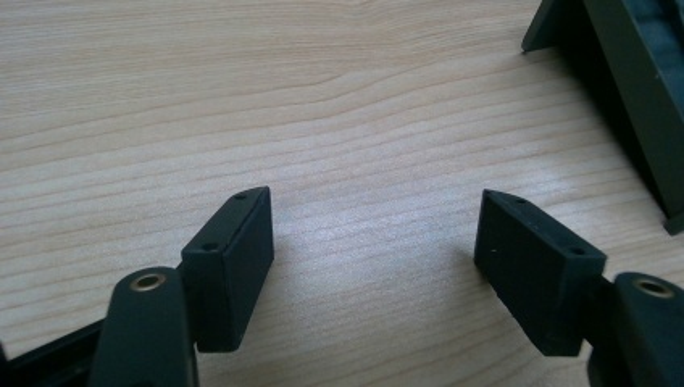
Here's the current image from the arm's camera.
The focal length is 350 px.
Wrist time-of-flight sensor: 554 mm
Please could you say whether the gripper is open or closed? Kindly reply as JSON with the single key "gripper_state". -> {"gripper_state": "open"}
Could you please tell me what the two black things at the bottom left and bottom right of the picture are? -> The gripper's jaws
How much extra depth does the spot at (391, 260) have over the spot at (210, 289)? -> approx. 4.4 cm
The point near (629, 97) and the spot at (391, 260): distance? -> approx. 9.8 cm
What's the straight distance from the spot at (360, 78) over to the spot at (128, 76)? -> approx. 9.8 cm
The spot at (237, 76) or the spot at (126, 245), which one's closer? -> the spot at (126, 245)
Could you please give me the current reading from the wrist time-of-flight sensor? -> 554 mm
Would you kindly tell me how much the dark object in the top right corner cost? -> Can't tell from the photo
